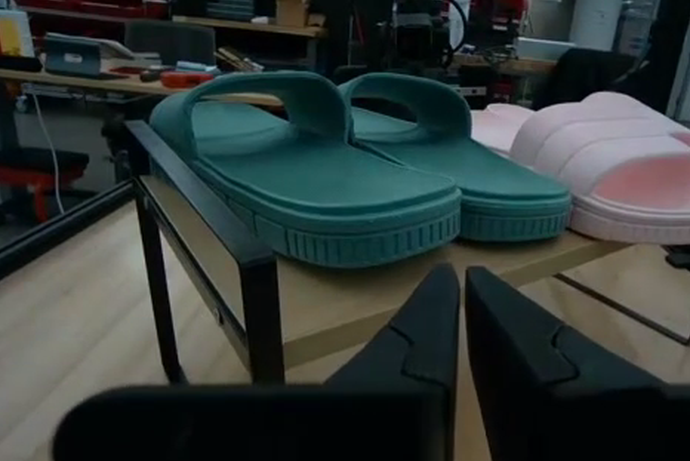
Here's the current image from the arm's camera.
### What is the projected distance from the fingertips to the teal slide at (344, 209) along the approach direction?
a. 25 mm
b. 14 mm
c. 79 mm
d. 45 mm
c.

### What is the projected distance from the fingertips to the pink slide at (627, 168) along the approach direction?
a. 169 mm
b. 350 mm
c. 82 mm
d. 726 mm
a.

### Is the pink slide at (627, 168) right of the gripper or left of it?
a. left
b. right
b.

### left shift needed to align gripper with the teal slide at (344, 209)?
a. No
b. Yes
b.

